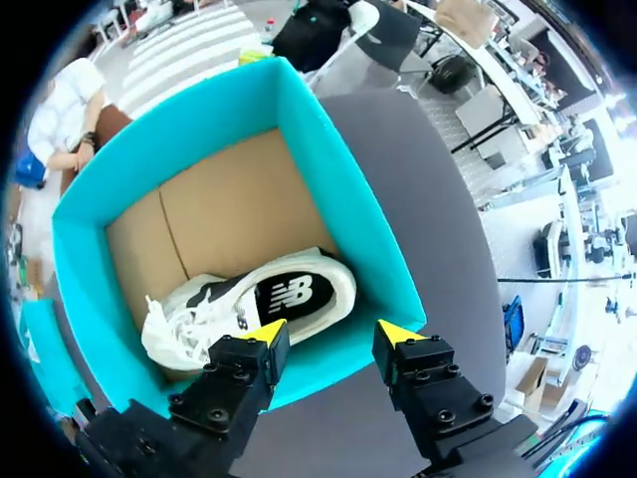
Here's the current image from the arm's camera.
Who's farther from the camera here, point 331,420 or point 486,195?

point 486,195

Depth to point 418,104, please.

about 14.2 inches

Point 292,214 is how far from the camera?

about 10.8 inches

Tell me the distance from the viewpoint to point 317,159.

about 8.2 inches

